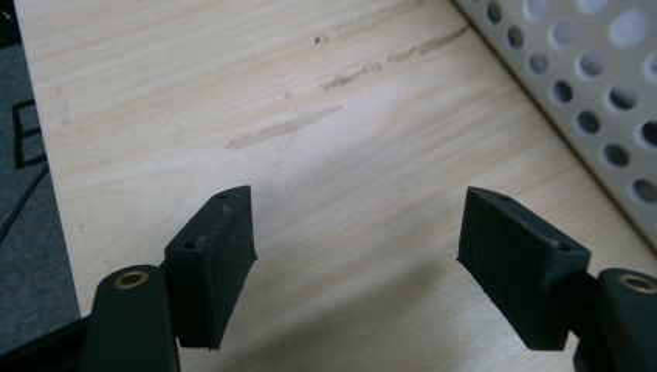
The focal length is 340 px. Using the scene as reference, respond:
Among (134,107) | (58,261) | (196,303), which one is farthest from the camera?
(58,261)

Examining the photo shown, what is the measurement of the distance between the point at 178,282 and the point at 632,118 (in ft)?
0.45

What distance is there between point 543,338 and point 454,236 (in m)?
0.05

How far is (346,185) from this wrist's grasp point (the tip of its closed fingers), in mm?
15

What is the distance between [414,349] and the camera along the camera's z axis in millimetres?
107

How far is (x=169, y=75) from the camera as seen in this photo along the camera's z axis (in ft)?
0.47

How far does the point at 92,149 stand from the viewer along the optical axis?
13.1 centimetres

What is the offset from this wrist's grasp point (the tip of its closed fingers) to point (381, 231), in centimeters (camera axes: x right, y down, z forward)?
(0.9, 0.9, 0.7)

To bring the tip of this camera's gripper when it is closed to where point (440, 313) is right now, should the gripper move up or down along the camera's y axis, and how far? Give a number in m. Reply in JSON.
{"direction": "down", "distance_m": 0.035}

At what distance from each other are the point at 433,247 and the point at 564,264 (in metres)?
0.06

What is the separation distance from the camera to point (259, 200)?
0.12 meters

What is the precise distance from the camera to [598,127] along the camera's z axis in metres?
0.12

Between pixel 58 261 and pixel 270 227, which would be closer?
pixel 270 227

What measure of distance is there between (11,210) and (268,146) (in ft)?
2.92

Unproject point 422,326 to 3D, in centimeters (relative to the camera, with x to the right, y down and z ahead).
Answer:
(3.1, 4.6, 10.9)

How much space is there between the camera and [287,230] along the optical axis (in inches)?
4.74

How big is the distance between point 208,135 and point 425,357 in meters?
0.11

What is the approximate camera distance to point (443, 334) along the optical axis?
0.11 m

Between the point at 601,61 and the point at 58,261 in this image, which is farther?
the point at 58,261

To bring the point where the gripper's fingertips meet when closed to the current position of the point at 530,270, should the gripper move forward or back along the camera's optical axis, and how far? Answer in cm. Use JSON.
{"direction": "back", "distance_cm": 4.4}

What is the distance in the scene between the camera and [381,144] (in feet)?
0.43

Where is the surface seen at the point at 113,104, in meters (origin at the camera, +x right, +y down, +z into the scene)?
(-0.089, -0.034, 0.138)

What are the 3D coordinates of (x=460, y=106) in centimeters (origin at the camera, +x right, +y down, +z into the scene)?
(5.5, -3.3, 13.9)

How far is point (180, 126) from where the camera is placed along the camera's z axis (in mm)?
135

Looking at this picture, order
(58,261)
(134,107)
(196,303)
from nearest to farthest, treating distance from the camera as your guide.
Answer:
(196,303)
(134,107)
(58,261)

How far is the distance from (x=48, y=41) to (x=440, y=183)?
0.595 feet

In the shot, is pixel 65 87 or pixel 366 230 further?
pixel 65 87
